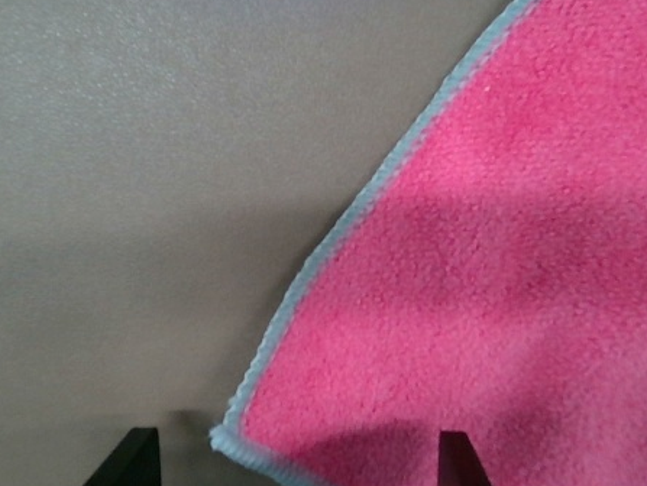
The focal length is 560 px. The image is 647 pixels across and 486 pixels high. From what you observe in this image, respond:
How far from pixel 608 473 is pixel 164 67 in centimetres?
16.9

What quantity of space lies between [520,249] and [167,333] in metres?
0.100

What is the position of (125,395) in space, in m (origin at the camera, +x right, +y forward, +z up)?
(-0.056, 0.159, -0.043)

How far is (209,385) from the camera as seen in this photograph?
0.520ft

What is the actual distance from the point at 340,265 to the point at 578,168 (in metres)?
0.069

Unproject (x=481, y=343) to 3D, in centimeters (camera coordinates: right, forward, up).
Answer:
(4.4, 15.4, -2.8)

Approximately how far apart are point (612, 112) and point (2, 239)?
167mm

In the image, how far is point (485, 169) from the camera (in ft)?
0.479

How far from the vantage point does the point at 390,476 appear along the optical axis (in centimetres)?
16.1

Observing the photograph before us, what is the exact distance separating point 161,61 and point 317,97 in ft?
0.136

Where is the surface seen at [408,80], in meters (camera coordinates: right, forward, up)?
(0.022, 0.146, 0.042)

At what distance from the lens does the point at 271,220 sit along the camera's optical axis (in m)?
0.152

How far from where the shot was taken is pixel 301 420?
158 millimetres

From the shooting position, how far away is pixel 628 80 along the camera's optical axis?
0.144 meters

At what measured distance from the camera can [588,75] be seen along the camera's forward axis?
5.67 inches

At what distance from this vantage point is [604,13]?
14.2cm

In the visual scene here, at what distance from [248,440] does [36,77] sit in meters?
0.112

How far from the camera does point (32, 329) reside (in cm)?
15.7
